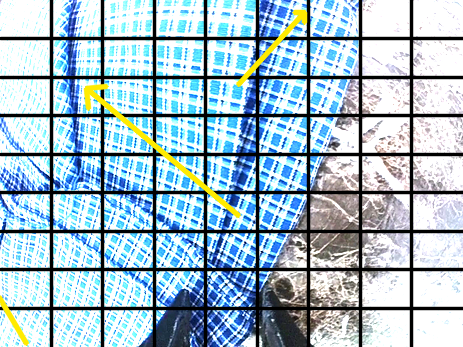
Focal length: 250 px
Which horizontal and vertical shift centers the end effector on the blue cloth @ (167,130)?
22 millimetres to the left; 63 millimetres up
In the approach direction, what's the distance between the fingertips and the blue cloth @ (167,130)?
27 millimetres
